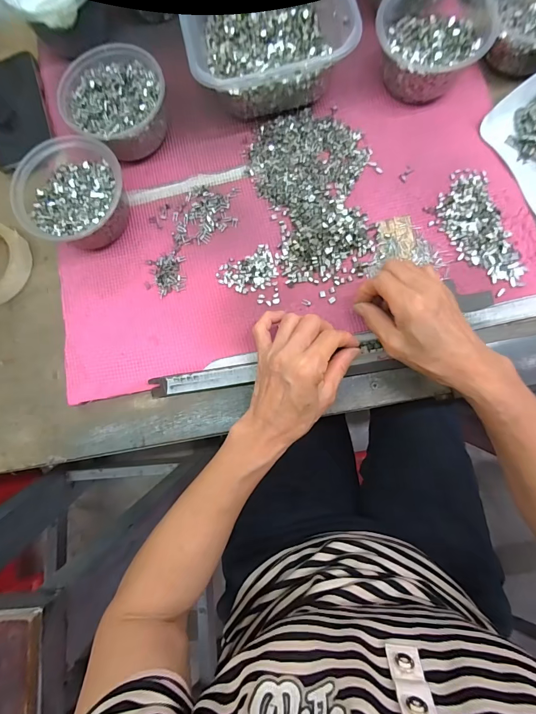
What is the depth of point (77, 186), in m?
0.357
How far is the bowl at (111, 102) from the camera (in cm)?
40.0
